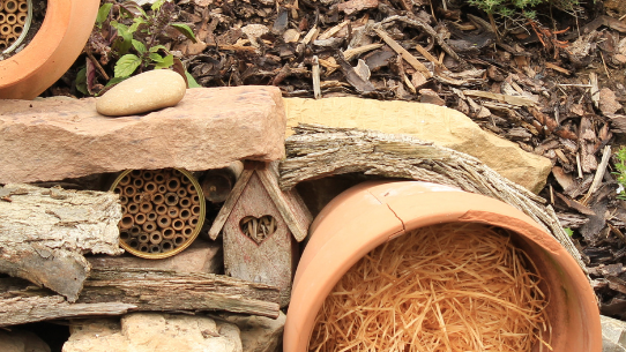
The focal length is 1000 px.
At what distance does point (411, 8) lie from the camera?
407 centimetres

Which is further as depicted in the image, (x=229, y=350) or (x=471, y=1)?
(x=471, y=1)

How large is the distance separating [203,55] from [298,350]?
59.0 inches

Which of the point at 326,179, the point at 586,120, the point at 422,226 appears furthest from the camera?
the point at 586,120

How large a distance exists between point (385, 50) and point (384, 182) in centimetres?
109

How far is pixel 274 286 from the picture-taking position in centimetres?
287

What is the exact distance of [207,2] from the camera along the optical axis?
3.99 meters

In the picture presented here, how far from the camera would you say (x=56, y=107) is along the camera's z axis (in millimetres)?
2961

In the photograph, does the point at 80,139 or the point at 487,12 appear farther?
the point at 487,12

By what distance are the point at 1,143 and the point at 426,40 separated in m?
1.84

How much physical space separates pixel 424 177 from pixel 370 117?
482mm

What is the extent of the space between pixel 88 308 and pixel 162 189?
0.41 meters

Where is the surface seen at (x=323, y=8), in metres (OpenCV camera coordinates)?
(0.05, -0.68, 4.08)

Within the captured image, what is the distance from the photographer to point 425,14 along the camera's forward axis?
13.3 ft

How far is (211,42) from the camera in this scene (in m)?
3.84

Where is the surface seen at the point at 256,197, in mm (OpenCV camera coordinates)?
(-163, 64, 2950)

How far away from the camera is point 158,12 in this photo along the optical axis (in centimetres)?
362

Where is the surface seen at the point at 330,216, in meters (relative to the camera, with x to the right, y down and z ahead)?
(0.05, 0.12, 2.89)

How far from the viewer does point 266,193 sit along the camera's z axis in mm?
2945

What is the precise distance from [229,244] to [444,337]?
27.1 inches

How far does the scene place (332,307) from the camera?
2.82 m

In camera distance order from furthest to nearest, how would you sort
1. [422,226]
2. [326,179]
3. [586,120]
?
[586,120] > [326,179] > [422,226]
